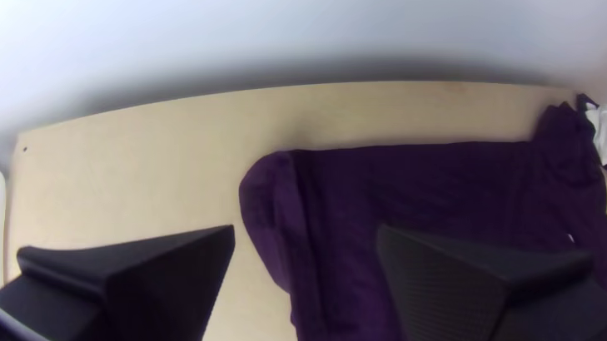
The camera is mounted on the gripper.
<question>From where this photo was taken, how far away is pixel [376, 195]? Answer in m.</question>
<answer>about 0.259 metres</answer>
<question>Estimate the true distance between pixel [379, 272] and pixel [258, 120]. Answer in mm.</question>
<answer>about 183 millimetres</answer>
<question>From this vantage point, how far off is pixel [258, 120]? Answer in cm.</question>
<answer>about 28.2 centimetres</answer>
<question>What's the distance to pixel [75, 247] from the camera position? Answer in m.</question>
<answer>about 0.196 metres</answer>
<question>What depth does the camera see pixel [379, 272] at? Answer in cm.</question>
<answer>about 22.6 centimetres</answer>
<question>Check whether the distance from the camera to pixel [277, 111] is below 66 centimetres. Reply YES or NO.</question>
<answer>YES</answer>
